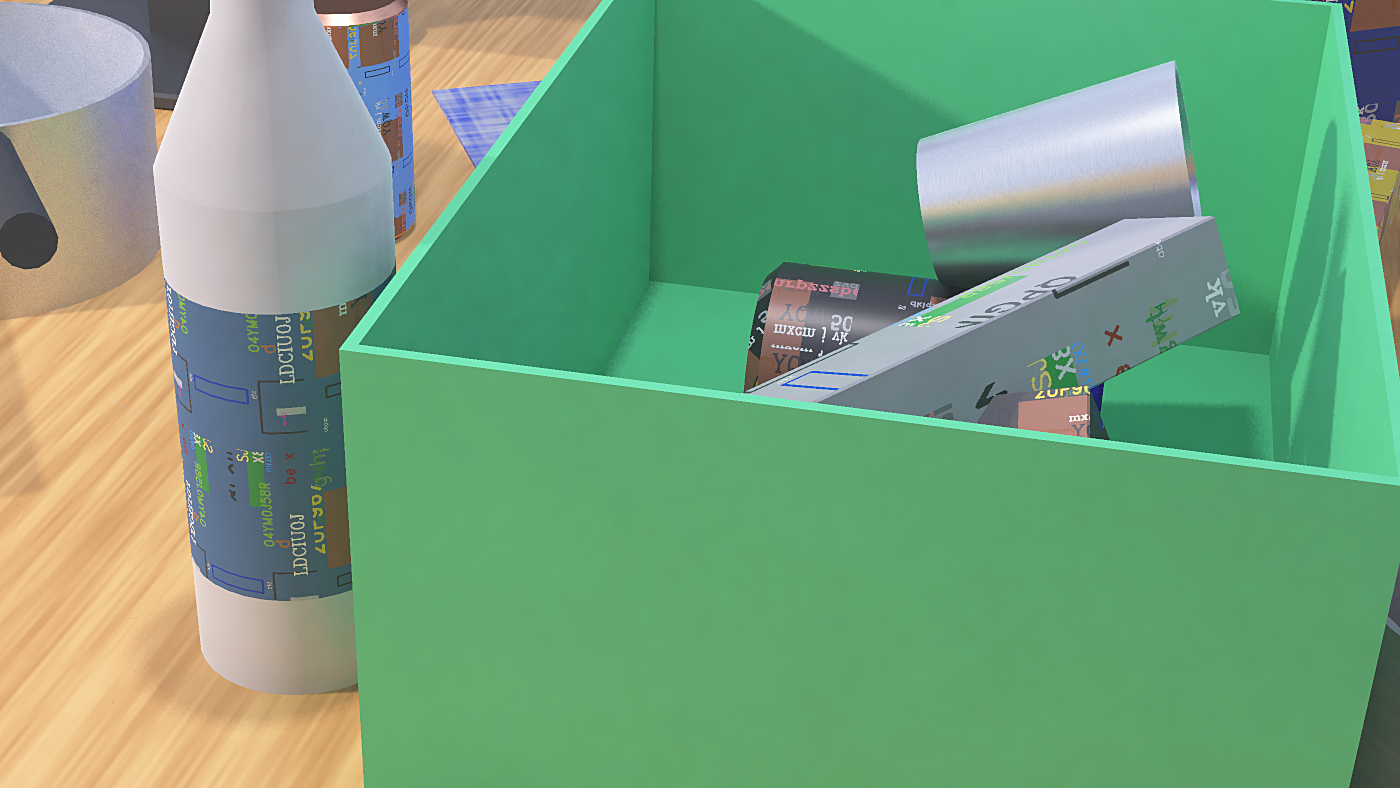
The camera is separated from the point at (68, 67) by 1105 millimeters.
From where the picture was taken, the point at (104, 278) is about 1026 millimeters away.
The z-distance from the camera to the cup at pixel (1055, 174) is 811 millimeters.
Weighing the point at (1302, 569) against the box at pixel (1035, 326) for camera distance, the nearer is the point at (1302, 569).
The distance between the camera and the point at (1390, 611) comes out to 733 millimeters.
Measured in 3D, the distance from the point at (104, 278) to the box at pixel (1035, 326) is 506 millimeters.
Checking the point at (842, 734) against the point at (467, 145), the farther from the camera turns out to be the point at (467, 145).
